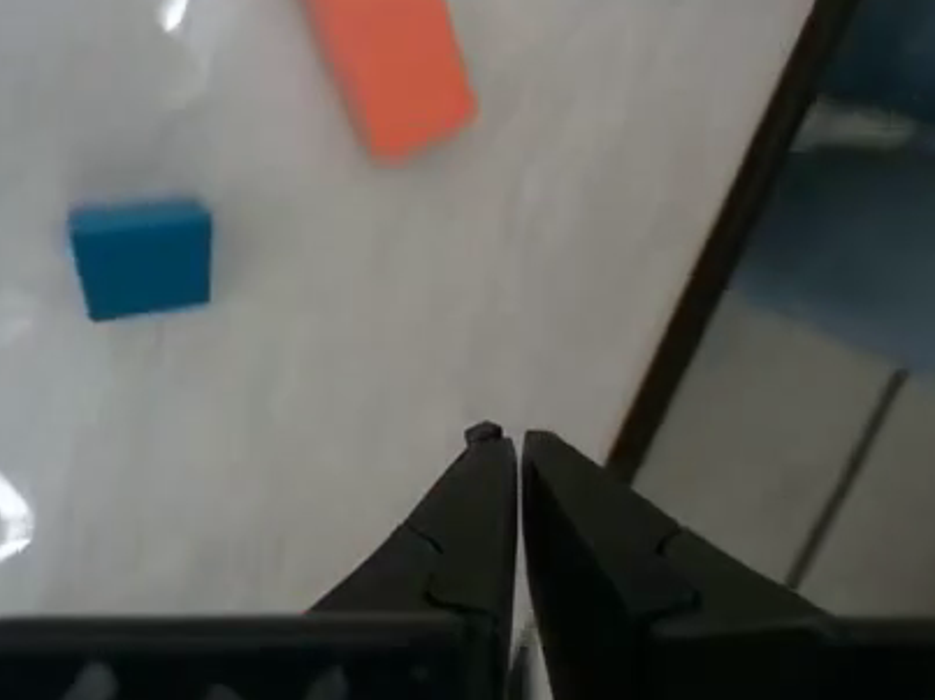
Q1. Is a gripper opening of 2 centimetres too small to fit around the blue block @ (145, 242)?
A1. Yep

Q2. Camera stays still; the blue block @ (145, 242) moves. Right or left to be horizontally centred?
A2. right

